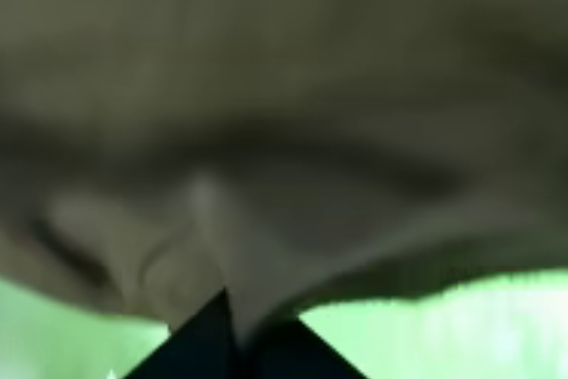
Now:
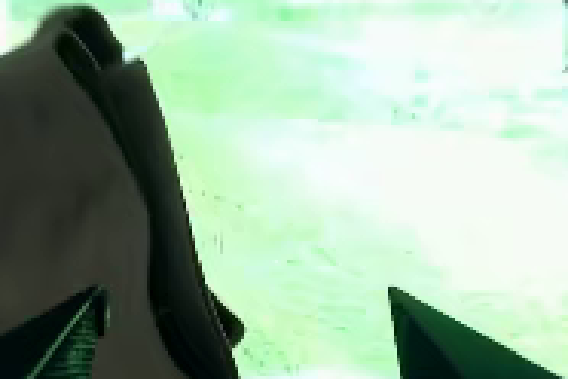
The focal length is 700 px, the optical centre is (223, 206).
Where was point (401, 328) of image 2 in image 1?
on the gripper
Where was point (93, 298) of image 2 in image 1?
on the gripper
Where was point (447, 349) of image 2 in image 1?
on the gripper
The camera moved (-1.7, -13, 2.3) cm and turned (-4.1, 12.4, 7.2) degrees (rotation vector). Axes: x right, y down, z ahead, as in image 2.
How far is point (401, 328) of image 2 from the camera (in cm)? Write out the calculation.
In image 1: it moves with the camera, so can't triangulate
Estimated depth ≈ 15.6 cm
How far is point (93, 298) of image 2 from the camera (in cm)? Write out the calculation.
In image 1: it moves with the camera, so can't triangulate
Estimated depth ≈ 15.8 cm
